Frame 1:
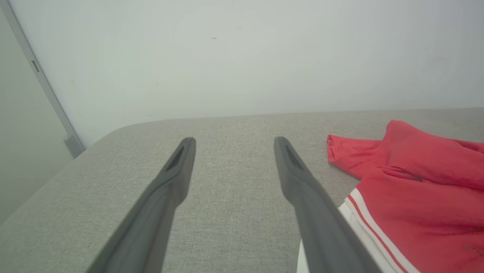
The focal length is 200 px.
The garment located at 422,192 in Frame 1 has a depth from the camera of 20 cm.
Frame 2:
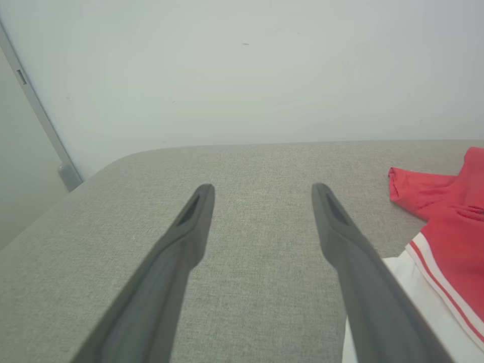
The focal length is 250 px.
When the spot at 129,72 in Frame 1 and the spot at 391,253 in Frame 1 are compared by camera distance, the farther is the spot at 129,72 in Frame 1.
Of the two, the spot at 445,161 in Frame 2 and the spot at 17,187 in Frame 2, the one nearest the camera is the spot at 445,161 in Frame 2.
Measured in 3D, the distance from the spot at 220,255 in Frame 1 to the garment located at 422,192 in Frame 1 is 22 cm.
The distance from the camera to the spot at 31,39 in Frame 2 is 65 cm.
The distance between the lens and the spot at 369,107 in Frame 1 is 64 cm.
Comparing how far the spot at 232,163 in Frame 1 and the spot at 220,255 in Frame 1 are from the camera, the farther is the spot at 232,163 in Frame 1.
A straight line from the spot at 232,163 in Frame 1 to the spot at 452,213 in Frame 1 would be 26 cm long.
